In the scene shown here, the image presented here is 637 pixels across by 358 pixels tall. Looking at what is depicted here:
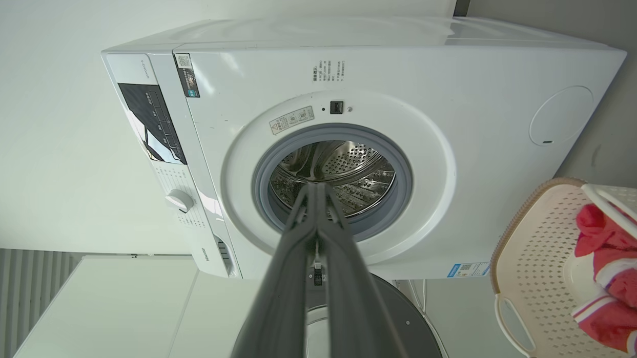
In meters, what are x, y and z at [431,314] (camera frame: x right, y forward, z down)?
(0.521, 1.166, 0.624)

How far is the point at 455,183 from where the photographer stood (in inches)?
20.36

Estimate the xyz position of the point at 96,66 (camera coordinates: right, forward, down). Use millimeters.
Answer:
(-828, 886, -418)

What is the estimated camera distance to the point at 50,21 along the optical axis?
2.553 ft

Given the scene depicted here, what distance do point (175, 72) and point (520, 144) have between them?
2.001ft

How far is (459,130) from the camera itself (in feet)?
1.456

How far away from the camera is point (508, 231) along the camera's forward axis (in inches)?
19.40

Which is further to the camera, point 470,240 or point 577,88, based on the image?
point 470,240

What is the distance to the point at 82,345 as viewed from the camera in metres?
1.113

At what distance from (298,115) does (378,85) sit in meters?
0.142

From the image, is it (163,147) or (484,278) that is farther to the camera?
(484,278)

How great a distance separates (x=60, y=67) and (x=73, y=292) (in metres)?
1.235

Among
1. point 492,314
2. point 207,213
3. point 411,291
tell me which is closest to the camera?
point 207,213

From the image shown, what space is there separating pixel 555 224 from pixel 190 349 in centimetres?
140.5

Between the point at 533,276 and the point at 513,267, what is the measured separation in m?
0.045

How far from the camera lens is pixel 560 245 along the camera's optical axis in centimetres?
49.2

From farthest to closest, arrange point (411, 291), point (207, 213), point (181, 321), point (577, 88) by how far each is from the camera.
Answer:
point (411, 291) → point (181, 321) → point (207, 213) → point (577, 88)

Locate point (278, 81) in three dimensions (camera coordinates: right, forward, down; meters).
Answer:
(-0.063, 0.384, -0.151)

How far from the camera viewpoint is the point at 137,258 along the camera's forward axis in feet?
4.941

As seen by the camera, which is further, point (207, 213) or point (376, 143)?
point (207, 213)

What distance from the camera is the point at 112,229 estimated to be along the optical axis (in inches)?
54.17

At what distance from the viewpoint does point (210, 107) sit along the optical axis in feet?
1.345

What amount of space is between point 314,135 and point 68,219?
165.7cm
